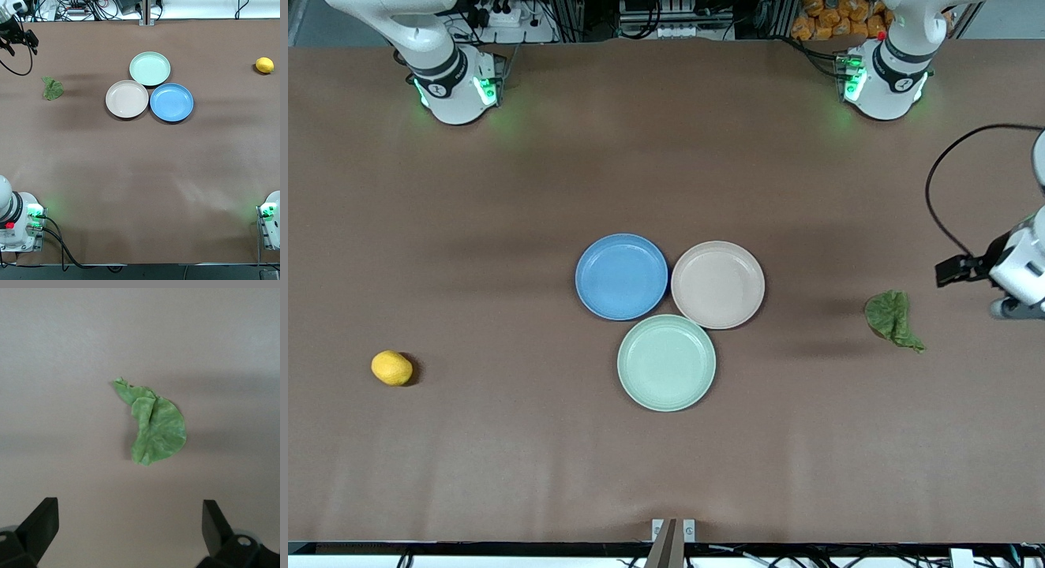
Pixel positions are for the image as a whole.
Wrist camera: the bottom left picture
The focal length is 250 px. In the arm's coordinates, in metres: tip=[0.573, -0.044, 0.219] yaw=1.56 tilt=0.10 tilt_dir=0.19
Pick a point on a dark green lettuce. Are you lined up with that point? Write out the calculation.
Dark green lettuce: pixel (153, 425)
Spot straight below the gripper: (136, 432)
Offset right in the picture ≈ 0.027 m
Offset up in the picture ≈ 0.010 m
Picture right, in the arm's axes = (cos(yaw), sin(yaw)) = (cos(1.56), sin(1.56)) = (0.011, 1.000)
Picture up, in the arm's axes = (-sin(yaw), cos(yaw)) = (-1.000, 0.011)
Move = offset right × picture right + offset up × picture up = 0.027 × (0.011, 1.000) + 0.010 × (-1.000, 0.011) = (-0.010, 0.027) m
Target = tip + move = (0.573, -0.044) + (-0.010, 0.027) = (0.563, -0.017) m
Distance to move = √((-0.010)² + 0.027²) = 0.029 m
Lined up (within 0.02 m)? 0.029 ≥ 0.02, so no
